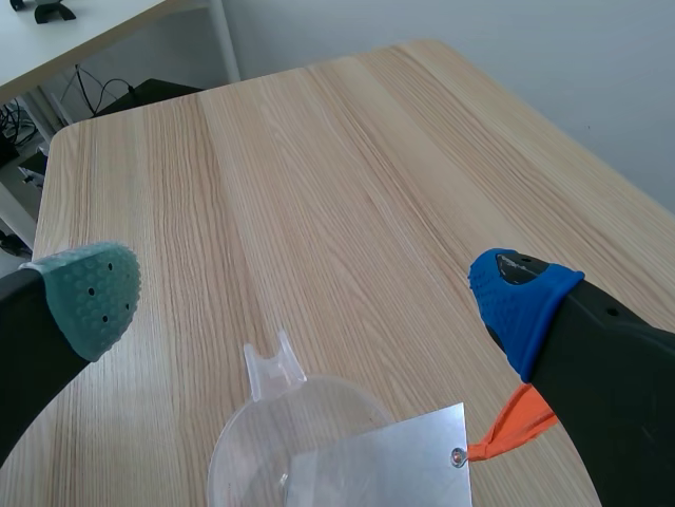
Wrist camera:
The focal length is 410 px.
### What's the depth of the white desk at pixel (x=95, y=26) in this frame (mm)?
About 760mm.

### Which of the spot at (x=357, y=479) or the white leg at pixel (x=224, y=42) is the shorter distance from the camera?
The spot at (x=357, y=479).

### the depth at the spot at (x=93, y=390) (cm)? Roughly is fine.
About 31cm.

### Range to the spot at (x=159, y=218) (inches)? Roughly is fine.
About 17in.

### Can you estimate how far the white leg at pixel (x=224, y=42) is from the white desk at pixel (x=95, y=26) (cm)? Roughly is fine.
About 30cm.

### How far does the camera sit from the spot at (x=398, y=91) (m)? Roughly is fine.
About 0.56m.

